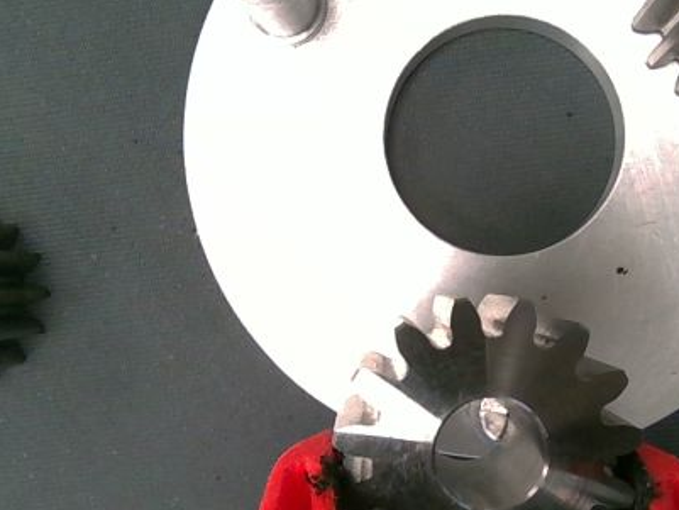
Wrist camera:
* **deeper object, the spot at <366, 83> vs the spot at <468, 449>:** the spot at <366, 83>
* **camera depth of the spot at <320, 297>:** 14.3cm
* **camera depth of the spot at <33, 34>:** 16.0cm
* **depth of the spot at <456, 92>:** 14.5cm
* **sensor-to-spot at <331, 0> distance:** 14.3cm
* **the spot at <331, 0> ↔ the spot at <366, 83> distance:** 1.9cm
